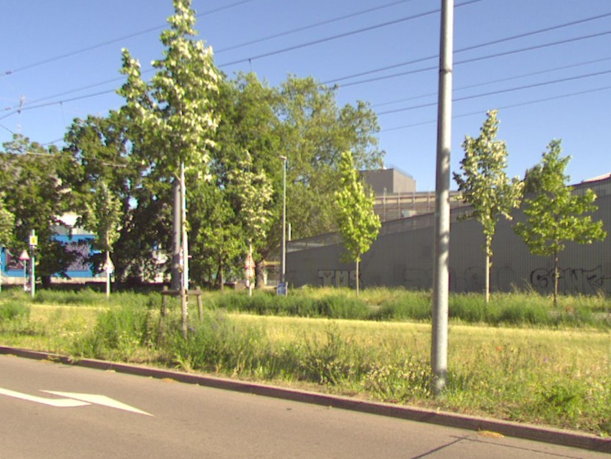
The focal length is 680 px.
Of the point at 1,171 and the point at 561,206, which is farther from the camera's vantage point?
the point at 1,171

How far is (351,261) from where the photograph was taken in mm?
41378

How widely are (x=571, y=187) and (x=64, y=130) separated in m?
45.5

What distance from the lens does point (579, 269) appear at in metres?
37.4

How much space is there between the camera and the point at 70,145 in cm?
6252

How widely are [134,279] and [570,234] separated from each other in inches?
1728

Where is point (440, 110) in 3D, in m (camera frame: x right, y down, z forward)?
(1.44, -1.22, 7.34)

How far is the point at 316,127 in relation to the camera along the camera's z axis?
70755mm

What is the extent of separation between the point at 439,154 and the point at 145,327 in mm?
6834

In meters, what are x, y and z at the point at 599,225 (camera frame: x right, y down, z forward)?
(13.76, -0.17, 31.64)

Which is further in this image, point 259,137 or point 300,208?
point 300,208

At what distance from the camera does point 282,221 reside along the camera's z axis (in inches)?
2545

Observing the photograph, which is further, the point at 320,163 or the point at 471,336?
the point at 320,163

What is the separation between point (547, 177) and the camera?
32464 millimetres

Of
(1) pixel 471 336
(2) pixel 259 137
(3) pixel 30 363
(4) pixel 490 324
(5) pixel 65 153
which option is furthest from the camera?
(5) pixel 65 153

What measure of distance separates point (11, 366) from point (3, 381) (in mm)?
1583

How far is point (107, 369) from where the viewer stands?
32.8 feet

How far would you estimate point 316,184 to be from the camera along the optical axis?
206 ft

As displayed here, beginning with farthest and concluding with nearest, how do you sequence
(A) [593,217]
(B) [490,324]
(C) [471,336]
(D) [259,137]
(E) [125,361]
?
(D) [259,137], (A) [593,217], (B) [490,324], (C) [471,336], (E) [125,361]

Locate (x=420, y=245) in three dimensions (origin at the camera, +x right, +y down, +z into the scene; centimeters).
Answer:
(768, 102, 4526)

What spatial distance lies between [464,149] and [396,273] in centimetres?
2700

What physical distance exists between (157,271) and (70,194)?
1163cm

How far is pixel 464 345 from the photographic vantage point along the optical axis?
11566mm
